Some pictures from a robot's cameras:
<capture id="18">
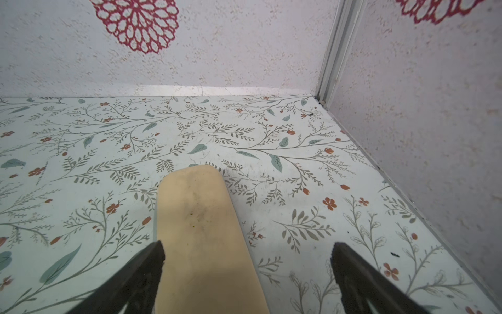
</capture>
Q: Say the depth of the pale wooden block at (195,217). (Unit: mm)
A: 153
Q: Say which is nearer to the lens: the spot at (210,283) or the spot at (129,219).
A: spot at (210,283)
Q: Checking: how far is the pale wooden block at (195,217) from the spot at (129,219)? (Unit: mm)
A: 101
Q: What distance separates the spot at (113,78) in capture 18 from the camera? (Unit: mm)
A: 446
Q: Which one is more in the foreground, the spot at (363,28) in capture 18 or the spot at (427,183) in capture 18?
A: spot at (427,183) in capture 18
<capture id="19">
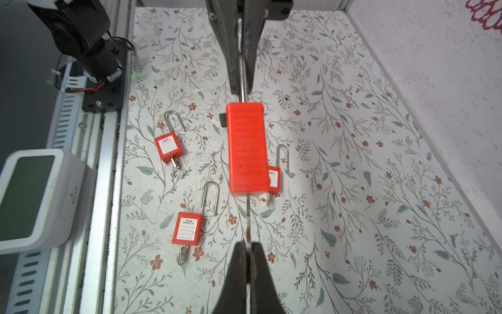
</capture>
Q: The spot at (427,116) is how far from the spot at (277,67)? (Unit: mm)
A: 434
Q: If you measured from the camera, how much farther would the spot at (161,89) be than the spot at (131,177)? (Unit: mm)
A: 86
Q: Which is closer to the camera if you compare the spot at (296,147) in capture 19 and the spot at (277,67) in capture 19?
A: spot at (296,147) in capture 19
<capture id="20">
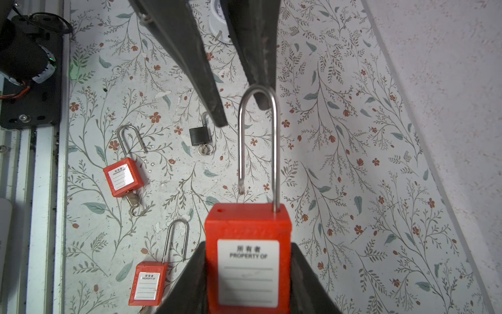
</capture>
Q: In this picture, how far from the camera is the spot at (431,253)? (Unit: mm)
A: 352
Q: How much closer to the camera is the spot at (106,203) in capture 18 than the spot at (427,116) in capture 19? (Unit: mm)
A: 274
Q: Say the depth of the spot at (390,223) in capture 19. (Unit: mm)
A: 353
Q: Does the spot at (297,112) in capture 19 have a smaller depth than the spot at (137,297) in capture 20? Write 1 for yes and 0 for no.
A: 0
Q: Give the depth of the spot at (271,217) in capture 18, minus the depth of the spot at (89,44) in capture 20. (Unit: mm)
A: -122
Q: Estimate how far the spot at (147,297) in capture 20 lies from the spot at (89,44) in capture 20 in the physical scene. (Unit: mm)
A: 415
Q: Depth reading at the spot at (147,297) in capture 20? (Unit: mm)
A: 237
